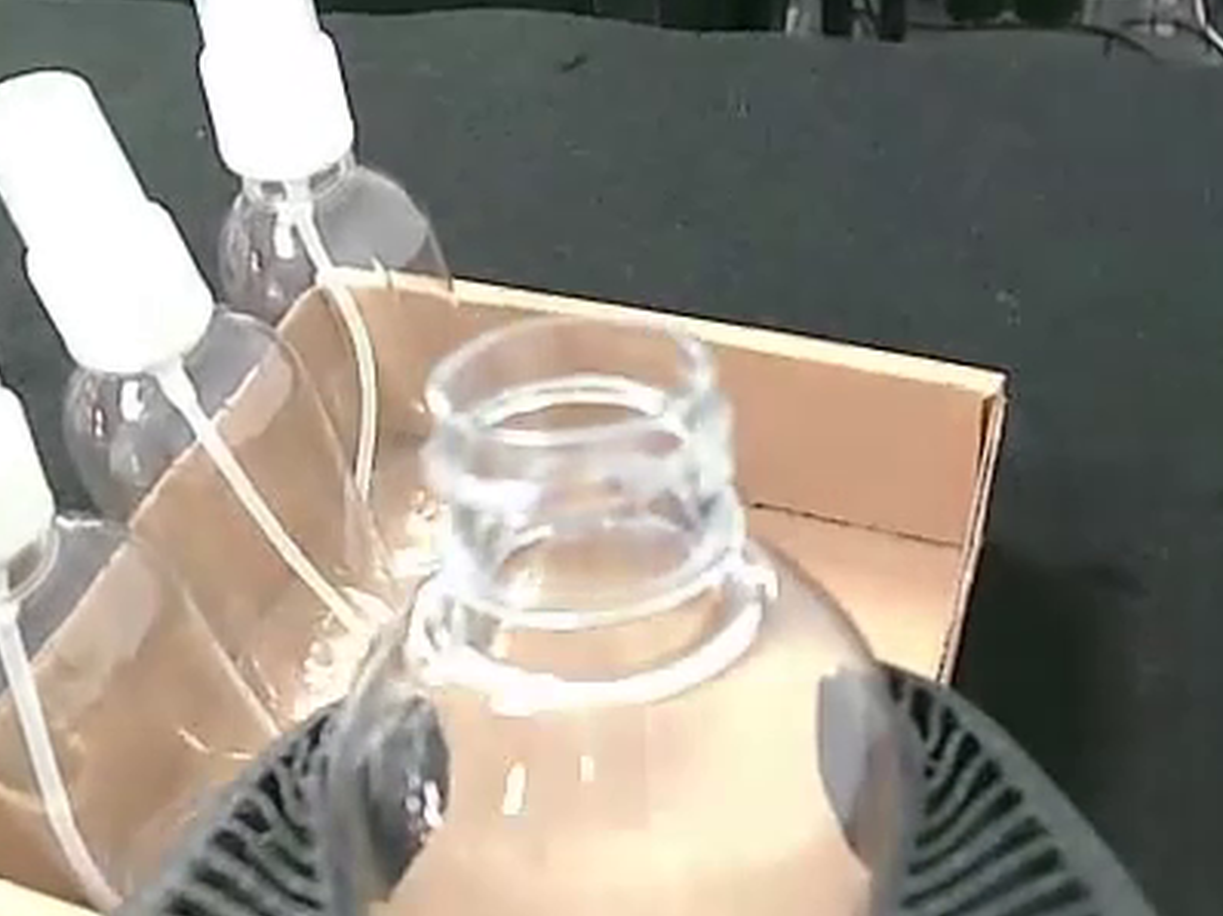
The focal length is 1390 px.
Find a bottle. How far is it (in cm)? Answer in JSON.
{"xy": [198, 438], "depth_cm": 23.0}
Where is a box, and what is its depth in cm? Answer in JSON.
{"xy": [868, 447], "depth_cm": 27.5}
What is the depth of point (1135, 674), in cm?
27.0
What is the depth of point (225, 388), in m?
0.232
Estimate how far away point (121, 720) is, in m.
0.205
